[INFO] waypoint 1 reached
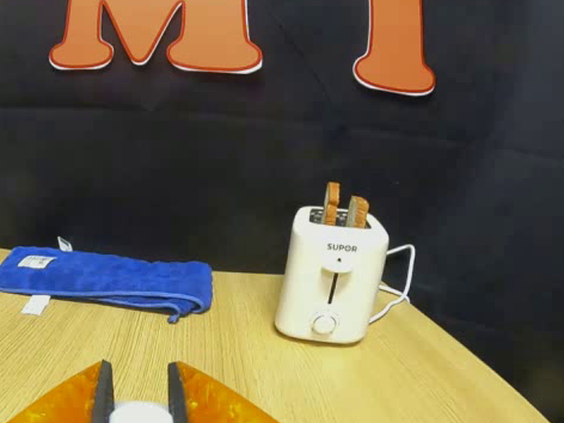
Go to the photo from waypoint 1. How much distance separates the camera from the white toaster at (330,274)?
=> The depth is 0.407 m.
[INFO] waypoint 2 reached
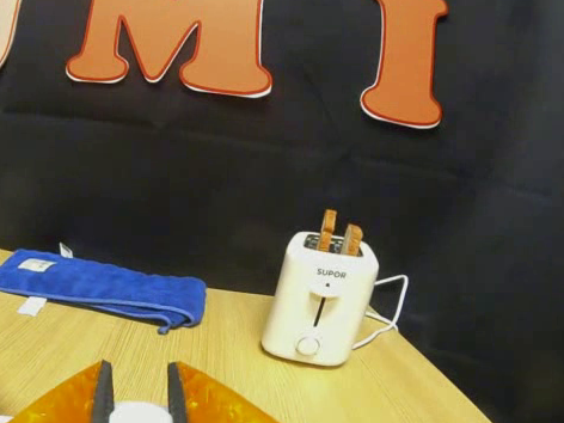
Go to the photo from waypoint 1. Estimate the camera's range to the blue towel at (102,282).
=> I'd estimate 0.466 m.
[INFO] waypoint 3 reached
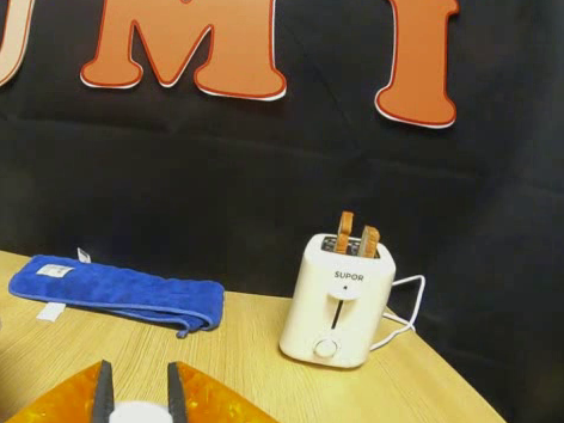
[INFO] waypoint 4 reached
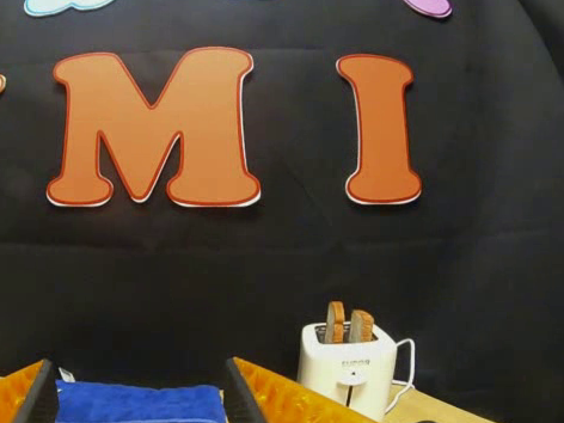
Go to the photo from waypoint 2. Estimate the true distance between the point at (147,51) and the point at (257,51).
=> About 0.172 m apart.
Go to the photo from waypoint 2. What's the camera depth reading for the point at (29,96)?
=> Close to 0.512 m.
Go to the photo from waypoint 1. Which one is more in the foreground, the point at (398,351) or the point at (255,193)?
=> It's the point at (398,351).
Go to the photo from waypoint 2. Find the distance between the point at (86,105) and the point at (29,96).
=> 0.117 m or so.
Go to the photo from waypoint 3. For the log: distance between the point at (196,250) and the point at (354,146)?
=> It comes to 0.309 m.
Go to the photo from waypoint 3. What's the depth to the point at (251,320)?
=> It's roughly 0.543 m from the lens.
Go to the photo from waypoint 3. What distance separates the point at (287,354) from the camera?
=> The camera is 0.442 m from the point at (287,354).
